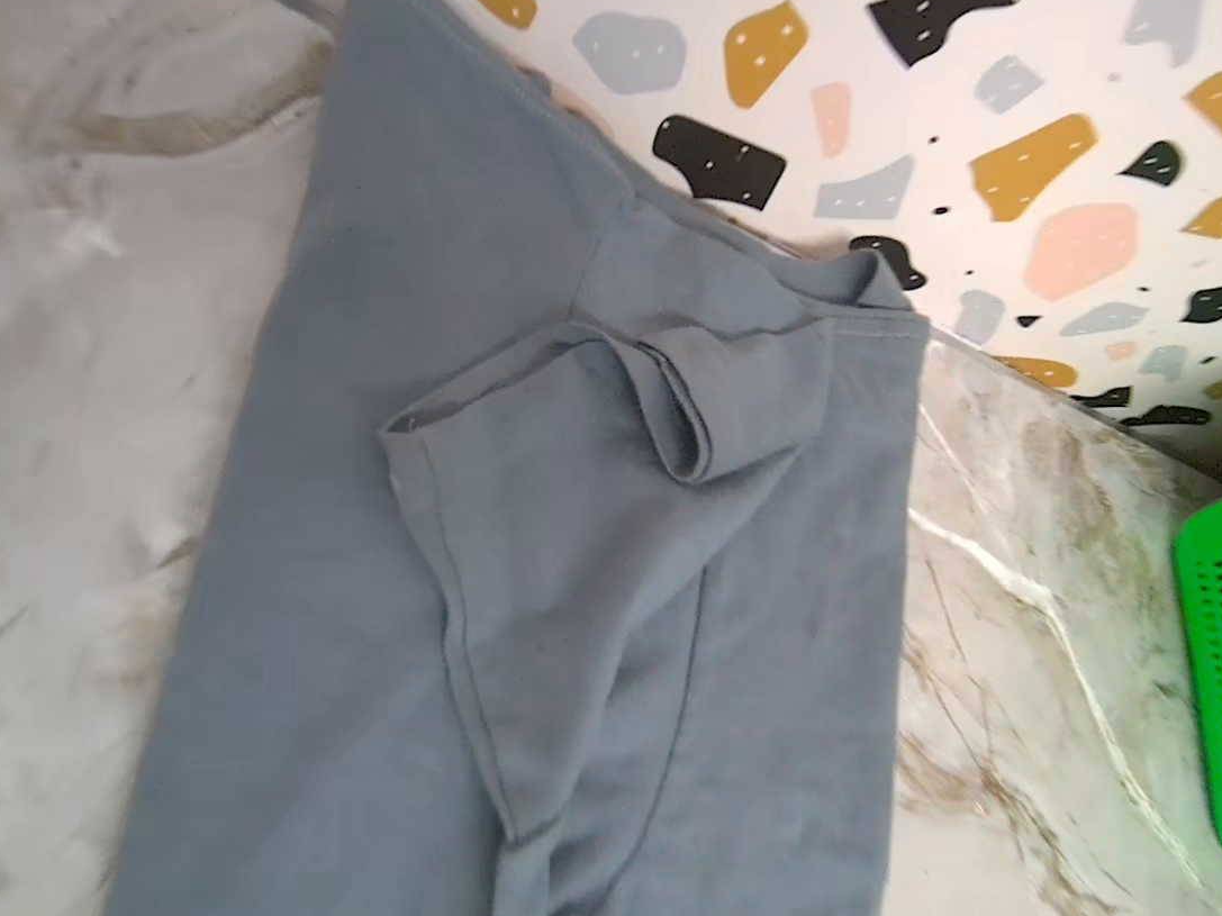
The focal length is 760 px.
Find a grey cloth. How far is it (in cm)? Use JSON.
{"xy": [523, 743], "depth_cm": 22.7}
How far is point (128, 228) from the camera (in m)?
0.197
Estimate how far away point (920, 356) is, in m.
0.362
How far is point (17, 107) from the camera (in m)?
0.190
